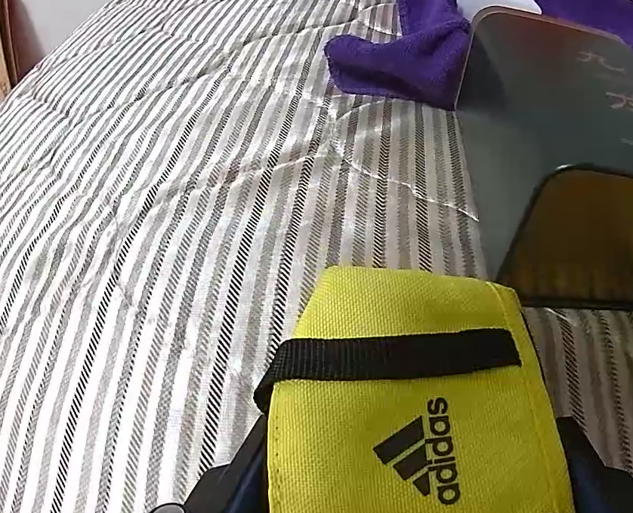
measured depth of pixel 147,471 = 0.12 metres
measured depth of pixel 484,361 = 0.10 metres
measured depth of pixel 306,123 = 0.22 metres
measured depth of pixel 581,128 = 0.11 metres
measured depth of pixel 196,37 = 0.30 metres
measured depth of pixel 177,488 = 0.12 metres
